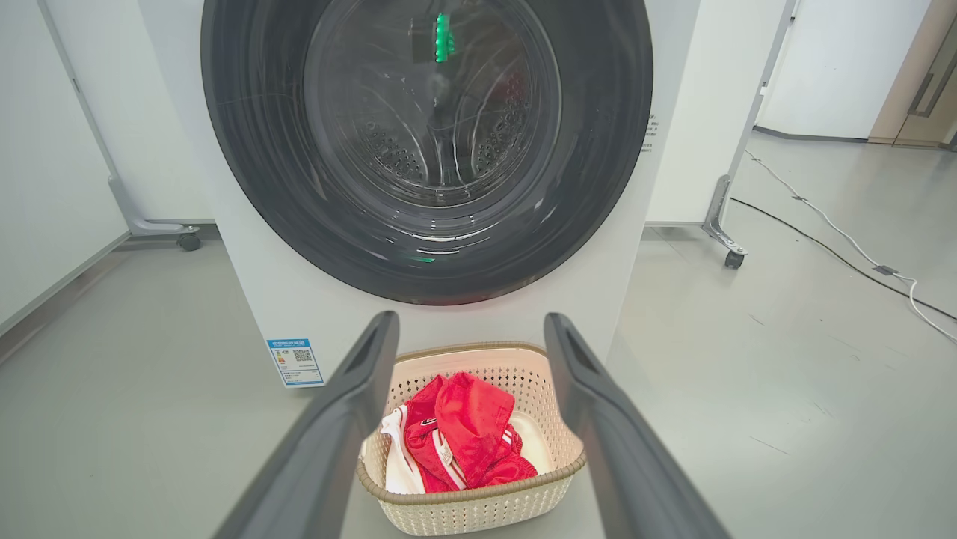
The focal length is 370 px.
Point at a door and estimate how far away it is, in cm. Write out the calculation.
Location: (246, 173)
Opposite edges: (223, 152), (635, 152)
Apparent span = 635 - 223 = 412 px
Actual span ≈ 45.6 cm
Depth = focal length * actual span / apparent span = 370 * 45.6 / 412 = 41.0 cm
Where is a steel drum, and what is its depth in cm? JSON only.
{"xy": [434, 142], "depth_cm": 46.9}
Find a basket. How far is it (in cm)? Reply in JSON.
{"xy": [479, 509], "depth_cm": 38.8}
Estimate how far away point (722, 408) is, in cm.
64.5
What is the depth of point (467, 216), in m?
0.499
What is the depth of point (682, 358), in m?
0.748
